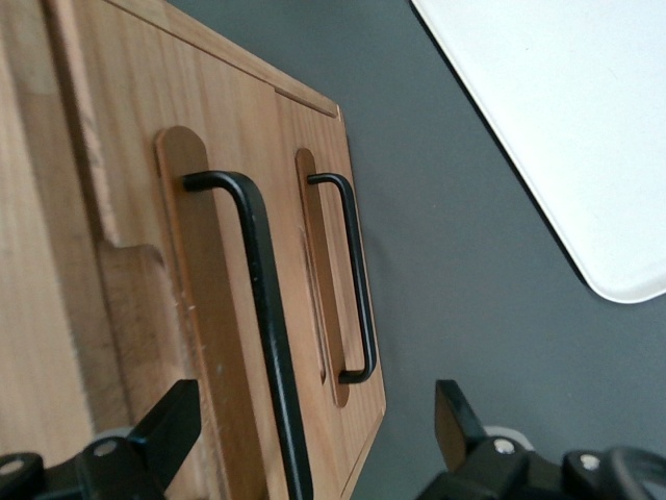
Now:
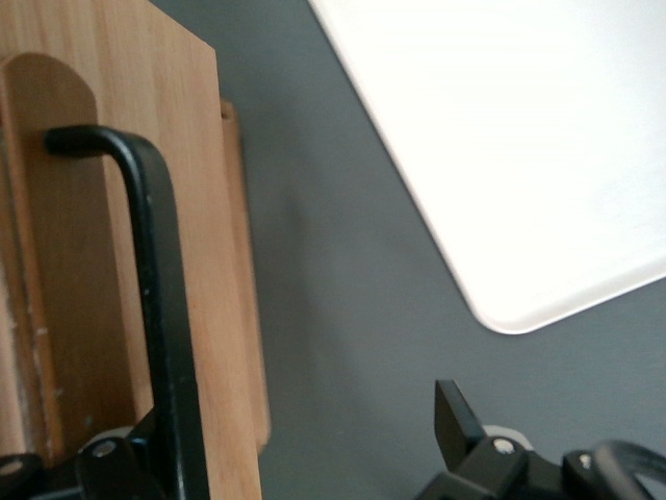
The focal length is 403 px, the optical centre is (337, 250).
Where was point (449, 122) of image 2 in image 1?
[553, 104]
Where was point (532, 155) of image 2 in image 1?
[642, 128]
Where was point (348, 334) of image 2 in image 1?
[459, 312]
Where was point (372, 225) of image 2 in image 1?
[479, 208]
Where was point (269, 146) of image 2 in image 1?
[374, 141]
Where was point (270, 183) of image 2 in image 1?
[377, 176]
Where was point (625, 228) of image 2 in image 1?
out of view
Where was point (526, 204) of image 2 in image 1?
[637, 177]
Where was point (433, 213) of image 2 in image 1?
[540, 192]
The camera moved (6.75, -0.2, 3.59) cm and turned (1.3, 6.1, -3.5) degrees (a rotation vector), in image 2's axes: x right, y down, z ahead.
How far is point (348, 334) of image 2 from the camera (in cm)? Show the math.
In image 1: (459, 312)
Lens distortion: small
Without the rotation = (459, 312) rotated by (-1.3, -6.1, 3.5) degrees = (410, 326)
Shift in x = 410 − 348 = 62 px
Pixels from centre = 410 − 337 = 73 px
Depth = (focal length × move right − pixels from centre × move ahead) ÷ shift = (403 × 6.75 − 73 × 3.59) ÷ 62 = (2720.25 − 262.07) ÷ 62 = 2458.18 ÷ 62 = 39.6 cm
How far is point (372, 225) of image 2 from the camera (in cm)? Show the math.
In image 1: (479, 208)
Lens distortion: small
Without the rotation = (479, 208) rotated by (-1.3, -6.1, 3.5) degrees = (434, 226)
Shift in x = 434 − 372 = 62 px
Pixels from centre = 434 − 337 = 97 px
Depth = (focal length × move right − pixels from centre × move ahead) ÷ shift = (403 × 6.75 − 97 × 3.59) ÷ 62 = (2720.25 − 348.23) ÷ 62 = 2372.02 ÷ 62 = 38.3 cm
